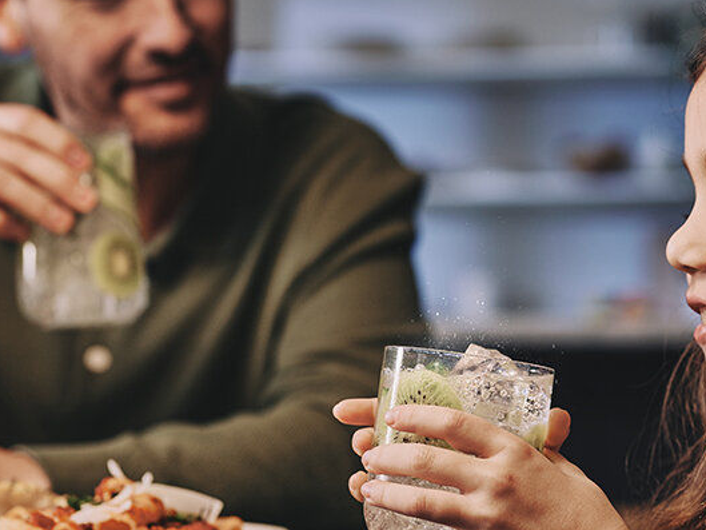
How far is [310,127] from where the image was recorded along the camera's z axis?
189cm

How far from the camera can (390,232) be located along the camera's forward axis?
5.73ft

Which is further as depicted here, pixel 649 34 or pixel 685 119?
pixel 649 34

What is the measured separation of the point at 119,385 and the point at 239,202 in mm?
263

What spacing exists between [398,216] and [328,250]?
115 mm

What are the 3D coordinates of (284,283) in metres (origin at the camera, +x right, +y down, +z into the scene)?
(-0.08, 0.02, 1.73)

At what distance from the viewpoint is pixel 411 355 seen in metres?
0.81

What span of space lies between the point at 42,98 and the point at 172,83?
31 cm

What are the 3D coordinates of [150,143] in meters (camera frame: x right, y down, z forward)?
(-0.24, -0.14, 1.74)

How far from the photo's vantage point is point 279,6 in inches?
204

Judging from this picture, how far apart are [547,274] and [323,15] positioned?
3.97ft

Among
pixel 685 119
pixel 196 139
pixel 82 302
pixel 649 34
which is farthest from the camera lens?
pixel 649 34

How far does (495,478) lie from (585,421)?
226 cm

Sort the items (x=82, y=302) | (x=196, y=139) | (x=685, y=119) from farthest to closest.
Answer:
(x=196, y=139)
(x=82, y=302)
(x=685, y=119)

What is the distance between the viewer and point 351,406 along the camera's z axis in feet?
2.96

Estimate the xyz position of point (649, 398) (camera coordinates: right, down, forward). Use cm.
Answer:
(65, 29, 320)

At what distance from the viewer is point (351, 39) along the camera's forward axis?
485 centimetres

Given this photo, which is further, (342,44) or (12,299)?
(342,44)

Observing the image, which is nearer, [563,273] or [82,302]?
[82,302]

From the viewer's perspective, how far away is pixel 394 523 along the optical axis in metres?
0.83

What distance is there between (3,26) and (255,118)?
12.8 inches

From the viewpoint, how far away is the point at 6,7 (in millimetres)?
1819

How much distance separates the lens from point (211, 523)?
41.3 inches
